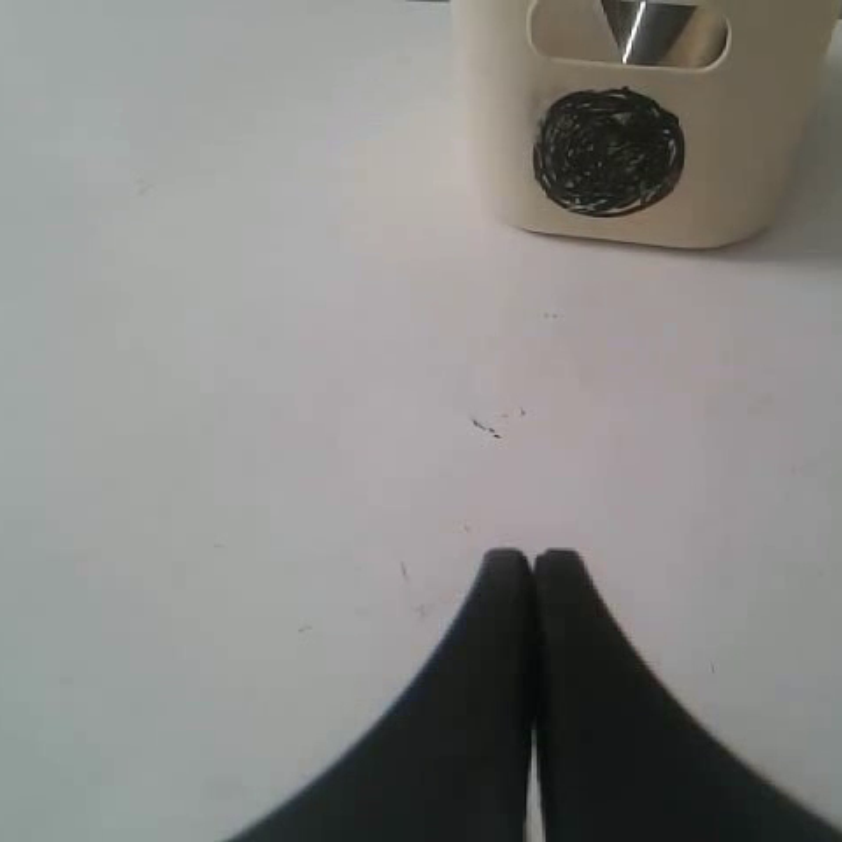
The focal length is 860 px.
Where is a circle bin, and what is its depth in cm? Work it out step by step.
Pixel: (646, 167)
Edge pixels: (467, 123), (804, 123)
Span in the image = 804 - 467 = 337 px
Real span ≈ 15.0 cm
Depth = focal length · real span / span in the image = 860 · 15.0 / 337 = 38.3 cm
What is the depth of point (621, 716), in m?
0.076
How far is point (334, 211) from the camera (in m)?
0.451
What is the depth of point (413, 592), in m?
0.276
